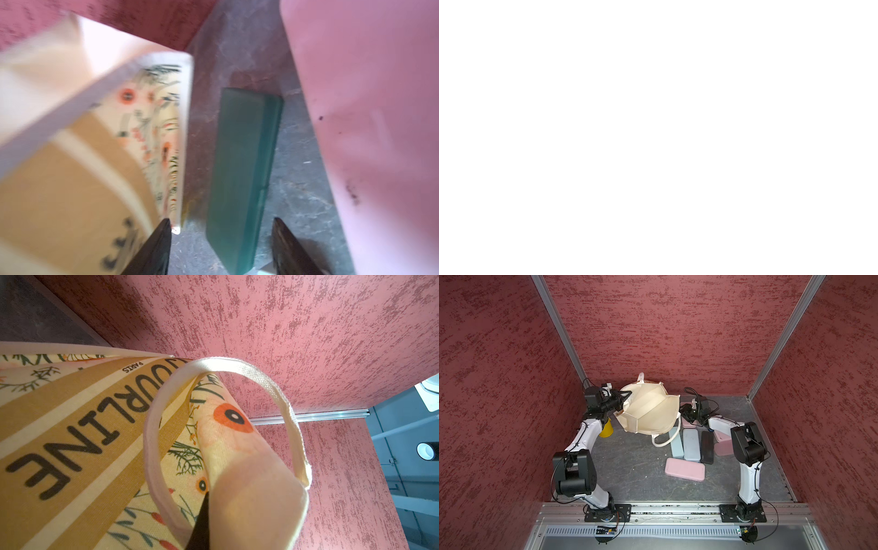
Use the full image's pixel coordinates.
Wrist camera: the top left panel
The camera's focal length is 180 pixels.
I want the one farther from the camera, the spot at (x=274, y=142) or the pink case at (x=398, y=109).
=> spot at (x=274, y=142)
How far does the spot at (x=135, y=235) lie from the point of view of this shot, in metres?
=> 0.141
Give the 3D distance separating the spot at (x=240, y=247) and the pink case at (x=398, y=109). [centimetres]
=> 18.0
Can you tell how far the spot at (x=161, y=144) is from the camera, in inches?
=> 7.2
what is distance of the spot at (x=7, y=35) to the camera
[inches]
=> 10.5
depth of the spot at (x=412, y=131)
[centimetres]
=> 8.4
